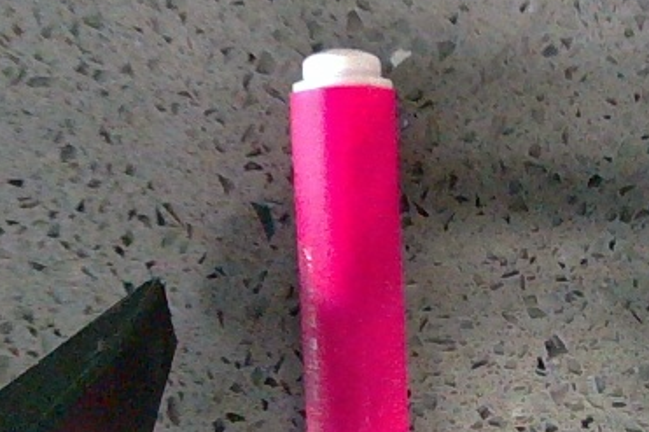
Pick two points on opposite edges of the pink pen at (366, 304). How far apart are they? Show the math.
Physical size ≈ 1.4 cm
Edge pixels: (302, 307), (403, 303)
Size in the image = √((403 - 302)² + (307 - 303)²) = 101 px
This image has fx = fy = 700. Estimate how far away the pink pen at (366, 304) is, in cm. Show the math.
Depth = focal length × physical size / size in the image = 700 × 1.4 / 101 = 9.7 cm
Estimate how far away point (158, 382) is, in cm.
9.8
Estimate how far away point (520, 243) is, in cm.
10.7
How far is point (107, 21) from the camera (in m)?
0.11
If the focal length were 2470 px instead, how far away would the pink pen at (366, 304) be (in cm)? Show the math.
Depth = focal length × physical size / size in the image = 2470 × 1.4 / 101 = 34.2 cm
